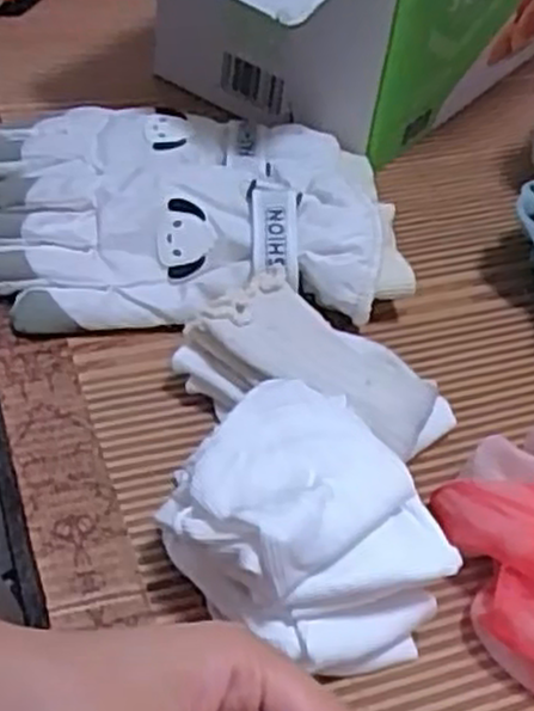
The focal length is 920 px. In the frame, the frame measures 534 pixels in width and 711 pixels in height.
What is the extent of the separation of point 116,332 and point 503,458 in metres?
0.219

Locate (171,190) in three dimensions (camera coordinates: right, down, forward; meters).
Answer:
(-0.056, -0.096, 0.531)

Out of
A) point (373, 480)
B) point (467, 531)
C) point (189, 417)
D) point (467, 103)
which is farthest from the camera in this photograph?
point (467, 103)

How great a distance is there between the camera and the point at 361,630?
1.265ft

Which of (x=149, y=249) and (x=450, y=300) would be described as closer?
(x=149, y=249)

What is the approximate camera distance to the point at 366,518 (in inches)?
14.50

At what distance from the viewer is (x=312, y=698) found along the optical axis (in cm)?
27.1

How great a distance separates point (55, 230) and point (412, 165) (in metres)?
0.293

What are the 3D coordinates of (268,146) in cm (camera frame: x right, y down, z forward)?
(0.1, -14.0, 61.1)

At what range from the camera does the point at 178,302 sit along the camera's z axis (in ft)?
1.708

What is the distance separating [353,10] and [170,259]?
0.197 metres

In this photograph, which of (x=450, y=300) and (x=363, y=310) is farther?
(x=450, y=300)

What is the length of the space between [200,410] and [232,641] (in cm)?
21.9

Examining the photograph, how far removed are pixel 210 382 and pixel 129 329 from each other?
7.1 centimetres

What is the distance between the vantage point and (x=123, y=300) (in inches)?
20.31

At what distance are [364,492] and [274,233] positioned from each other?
19.5cm

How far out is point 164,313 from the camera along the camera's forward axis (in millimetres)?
519

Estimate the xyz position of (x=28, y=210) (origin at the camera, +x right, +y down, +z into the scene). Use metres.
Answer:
(-0.143, -0.087, 0.540)

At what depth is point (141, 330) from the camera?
1.711 ft

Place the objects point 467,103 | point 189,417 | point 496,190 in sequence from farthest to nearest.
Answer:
1. point 467,103
2. point 496,190
3. point 189,417

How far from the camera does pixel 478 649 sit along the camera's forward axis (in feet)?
1.359

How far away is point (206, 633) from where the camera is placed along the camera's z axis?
282 mm

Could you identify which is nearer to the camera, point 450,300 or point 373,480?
point 373,480
